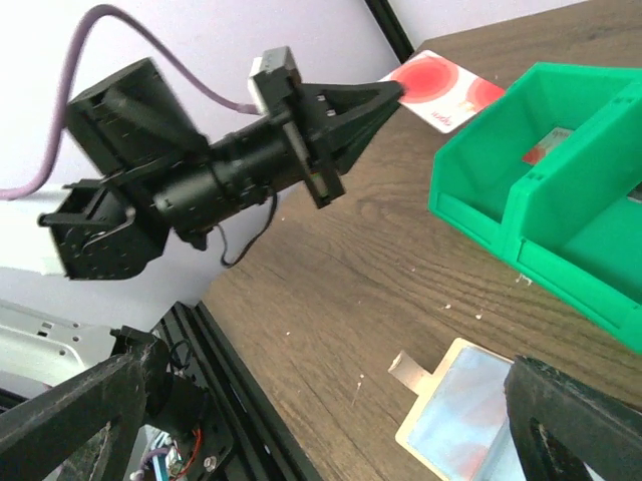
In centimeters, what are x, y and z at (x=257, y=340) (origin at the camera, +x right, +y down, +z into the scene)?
(-8.4, 13.6, 53.4)

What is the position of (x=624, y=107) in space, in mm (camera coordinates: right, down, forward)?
(234, -102, 296)

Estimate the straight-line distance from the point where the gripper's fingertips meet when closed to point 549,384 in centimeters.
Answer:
4.8

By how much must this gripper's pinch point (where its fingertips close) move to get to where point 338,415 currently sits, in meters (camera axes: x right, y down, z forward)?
(0.017, 0.136, 0.285)

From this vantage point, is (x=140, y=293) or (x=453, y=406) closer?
(x=453, y=406)

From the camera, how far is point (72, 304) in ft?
2.222

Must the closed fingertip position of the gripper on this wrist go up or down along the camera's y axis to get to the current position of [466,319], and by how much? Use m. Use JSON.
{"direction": "down", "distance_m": 0.038}

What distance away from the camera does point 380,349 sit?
39.8cm

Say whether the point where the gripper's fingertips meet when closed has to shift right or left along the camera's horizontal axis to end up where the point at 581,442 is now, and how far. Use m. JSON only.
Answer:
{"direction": "right", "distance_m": 0.044}

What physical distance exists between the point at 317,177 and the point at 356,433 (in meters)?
0.234

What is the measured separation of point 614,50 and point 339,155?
0.409m

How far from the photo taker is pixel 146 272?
0.728 meters

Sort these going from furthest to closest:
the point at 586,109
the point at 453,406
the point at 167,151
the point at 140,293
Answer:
the point at 140,293
the point at 586,109
the point at 453,406
the point at 167,151

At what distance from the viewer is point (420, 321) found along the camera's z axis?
1.277ft

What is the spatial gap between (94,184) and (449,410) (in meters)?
0.344

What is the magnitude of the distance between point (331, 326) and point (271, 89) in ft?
0.932

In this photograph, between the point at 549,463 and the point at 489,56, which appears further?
the point at 489,56

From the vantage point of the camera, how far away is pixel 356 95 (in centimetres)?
30.5

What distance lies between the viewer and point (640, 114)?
11.78 inches

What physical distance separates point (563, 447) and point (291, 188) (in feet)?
2.355

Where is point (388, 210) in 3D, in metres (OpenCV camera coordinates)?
(0.095, -0.040, 0.534)

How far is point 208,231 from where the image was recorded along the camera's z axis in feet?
1.061

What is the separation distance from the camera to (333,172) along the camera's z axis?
300mm

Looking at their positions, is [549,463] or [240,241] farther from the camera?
[240,241]

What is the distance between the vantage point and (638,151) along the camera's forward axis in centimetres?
31.6

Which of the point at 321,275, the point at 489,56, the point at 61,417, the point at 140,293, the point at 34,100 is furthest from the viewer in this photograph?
the point at 140,293

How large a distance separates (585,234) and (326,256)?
0.313m
